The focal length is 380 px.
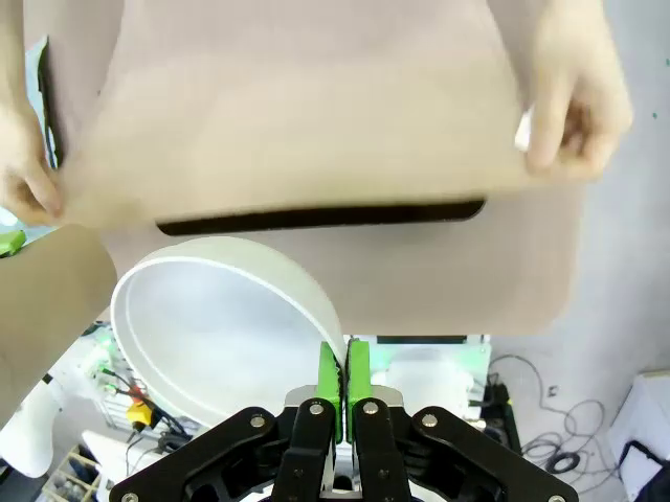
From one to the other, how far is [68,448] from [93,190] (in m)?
3.57

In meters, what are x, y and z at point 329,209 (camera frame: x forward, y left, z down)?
(0.417, 0.008, -0.054)

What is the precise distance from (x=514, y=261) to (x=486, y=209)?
0.245 feet

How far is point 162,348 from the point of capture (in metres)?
0.18

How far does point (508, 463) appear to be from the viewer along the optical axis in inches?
3.17

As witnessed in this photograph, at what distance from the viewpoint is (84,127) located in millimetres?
431

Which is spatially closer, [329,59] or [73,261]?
[73,261]

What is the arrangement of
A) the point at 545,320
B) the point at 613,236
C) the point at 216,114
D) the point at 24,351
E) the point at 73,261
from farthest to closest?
the point at 613,236
the point at 545,320
the point at 216,114
the point at 73,261
the point at 24,351

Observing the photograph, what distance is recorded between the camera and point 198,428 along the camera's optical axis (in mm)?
834

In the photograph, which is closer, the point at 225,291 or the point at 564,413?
the point at 225,291

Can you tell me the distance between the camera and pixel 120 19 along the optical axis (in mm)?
360

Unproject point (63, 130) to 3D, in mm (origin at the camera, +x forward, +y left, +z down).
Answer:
(438, 404, -190)

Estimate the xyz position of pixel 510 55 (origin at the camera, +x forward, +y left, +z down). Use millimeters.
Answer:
(323, -177, -207)

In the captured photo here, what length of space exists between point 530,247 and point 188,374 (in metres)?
0.38

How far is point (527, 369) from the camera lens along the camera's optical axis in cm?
154.2

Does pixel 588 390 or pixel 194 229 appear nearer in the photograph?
pixel 194 229

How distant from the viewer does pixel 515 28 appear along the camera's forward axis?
30.9 centimetres

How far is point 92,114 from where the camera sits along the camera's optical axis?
0.42 m

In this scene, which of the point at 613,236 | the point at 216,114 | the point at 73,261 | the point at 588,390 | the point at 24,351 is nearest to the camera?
the point at 24,351

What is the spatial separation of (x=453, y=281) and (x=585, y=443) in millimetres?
2095

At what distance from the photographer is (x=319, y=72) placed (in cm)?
35.7

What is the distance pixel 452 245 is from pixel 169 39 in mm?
410

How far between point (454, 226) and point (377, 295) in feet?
0.41
